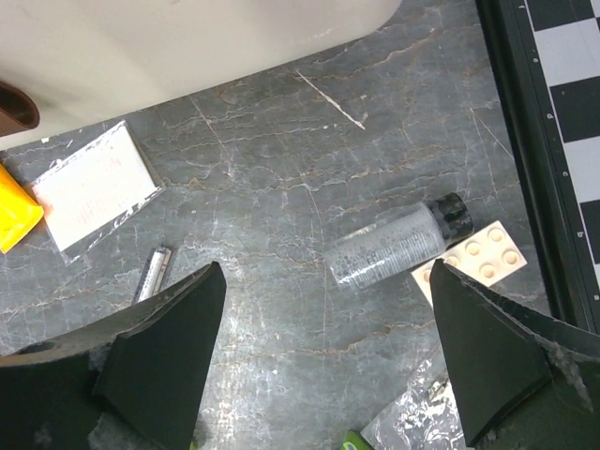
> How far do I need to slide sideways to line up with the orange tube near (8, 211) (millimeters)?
242 mm left
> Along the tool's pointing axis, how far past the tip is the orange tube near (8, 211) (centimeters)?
11.9 cm
